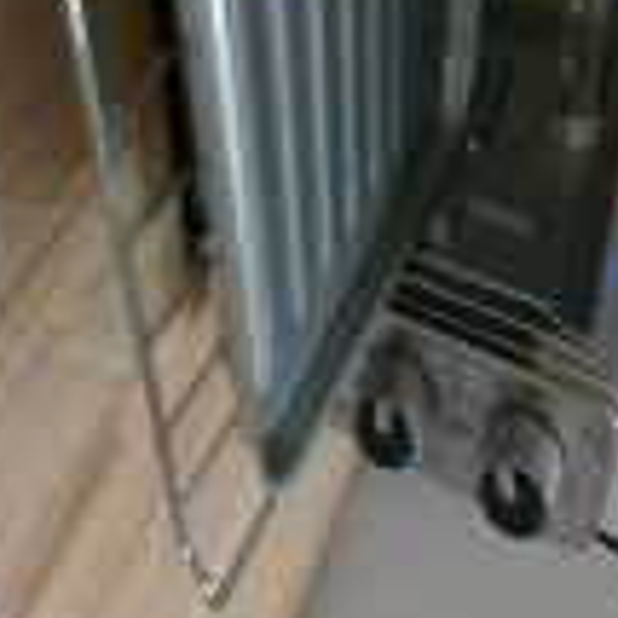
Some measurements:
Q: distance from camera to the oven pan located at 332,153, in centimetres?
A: About 25.1 centimetres.
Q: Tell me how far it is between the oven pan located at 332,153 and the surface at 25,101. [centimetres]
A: Roughly 11.0 centimetres in a straight line.
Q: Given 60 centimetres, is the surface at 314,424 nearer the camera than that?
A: yes
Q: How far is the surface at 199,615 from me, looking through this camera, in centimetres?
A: That's 45.6 centimetres.
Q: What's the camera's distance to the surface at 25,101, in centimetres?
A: Roughly 25.8 centimetres.
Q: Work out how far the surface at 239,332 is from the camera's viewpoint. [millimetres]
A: Roughly 204 millimetres.
